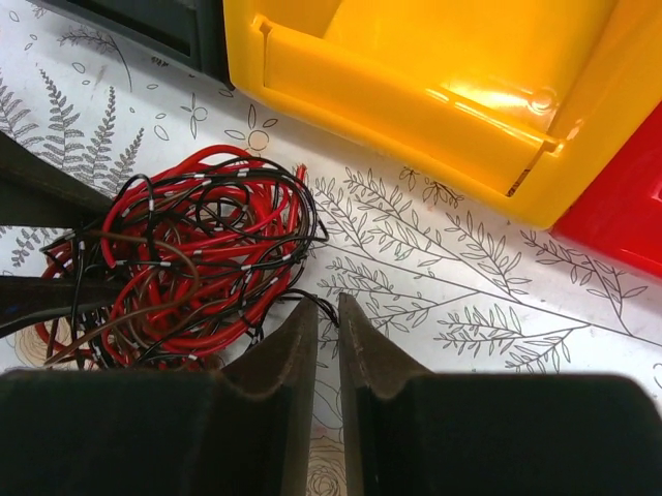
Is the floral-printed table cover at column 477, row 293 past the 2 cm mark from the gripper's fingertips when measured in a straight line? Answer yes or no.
Yes.
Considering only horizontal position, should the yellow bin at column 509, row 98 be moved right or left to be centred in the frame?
Left.
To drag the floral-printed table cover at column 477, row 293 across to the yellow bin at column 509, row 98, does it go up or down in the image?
Up.
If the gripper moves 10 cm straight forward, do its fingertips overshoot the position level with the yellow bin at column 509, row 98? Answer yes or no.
Yes.
